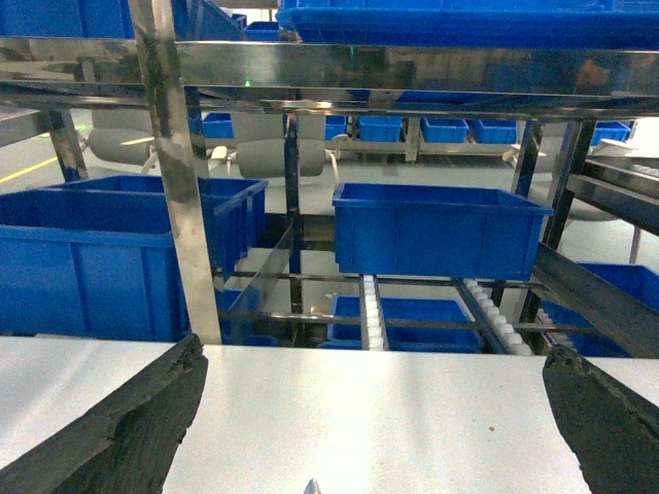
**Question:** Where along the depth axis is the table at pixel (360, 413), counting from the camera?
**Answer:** 440 mm

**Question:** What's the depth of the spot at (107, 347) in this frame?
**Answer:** 514 mm

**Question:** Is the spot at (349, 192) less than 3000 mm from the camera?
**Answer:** yes

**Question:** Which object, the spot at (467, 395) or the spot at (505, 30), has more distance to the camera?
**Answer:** the spot at (467, 395)

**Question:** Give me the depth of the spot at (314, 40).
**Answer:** 382 mm

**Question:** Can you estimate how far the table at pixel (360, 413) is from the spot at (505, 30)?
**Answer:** 392 mm

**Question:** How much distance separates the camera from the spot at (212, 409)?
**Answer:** 439 mm

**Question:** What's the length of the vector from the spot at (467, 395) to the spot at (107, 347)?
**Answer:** 439 mm

